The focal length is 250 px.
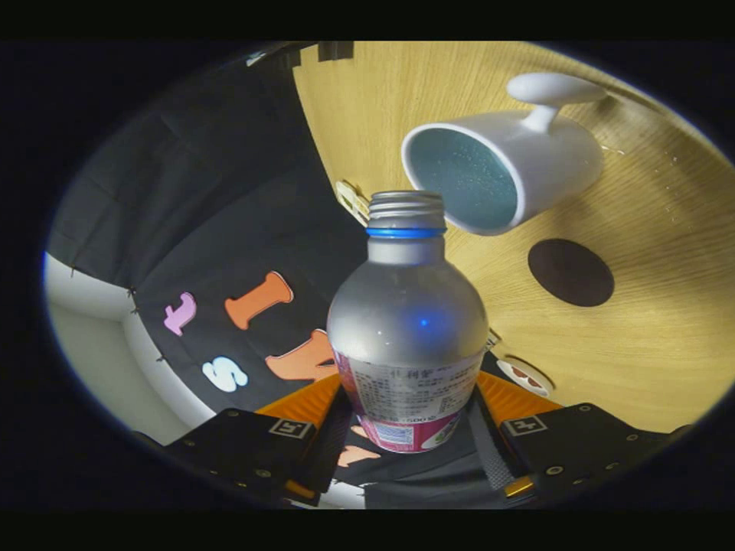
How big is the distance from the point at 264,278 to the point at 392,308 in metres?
0.663

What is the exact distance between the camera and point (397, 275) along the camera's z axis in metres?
0.082

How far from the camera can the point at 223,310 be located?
2.153 feet

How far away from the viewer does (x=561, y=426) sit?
0.162 feet

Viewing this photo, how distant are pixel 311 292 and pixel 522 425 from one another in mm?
653

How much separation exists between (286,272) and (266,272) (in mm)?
62

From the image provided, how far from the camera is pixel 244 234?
66.9 centimetres

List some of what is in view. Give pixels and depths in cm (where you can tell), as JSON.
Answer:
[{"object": "cup", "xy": [509, 172]}, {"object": "tilted bottle", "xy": [407, 328], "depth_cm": 7.4}, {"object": "coaster", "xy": [570, 272]}]

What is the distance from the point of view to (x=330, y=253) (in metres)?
0.686

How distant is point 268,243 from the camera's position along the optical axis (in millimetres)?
677

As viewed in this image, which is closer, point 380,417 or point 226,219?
point 380,417

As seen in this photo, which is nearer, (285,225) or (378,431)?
(378,431)

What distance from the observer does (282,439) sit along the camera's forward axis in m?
0.063

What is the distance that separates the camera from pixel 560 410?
0.192 ft

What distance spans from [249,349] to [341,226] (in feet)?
1.610

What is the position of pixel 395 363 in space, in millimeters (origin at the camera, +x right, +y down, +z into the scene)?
(8, 31, 74)

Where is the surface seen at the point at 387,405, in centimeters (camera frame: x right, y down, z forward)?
(0.6, 5.8, 8.5)

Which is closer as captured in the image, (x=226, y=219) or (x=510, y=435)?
(x=510, y=435)
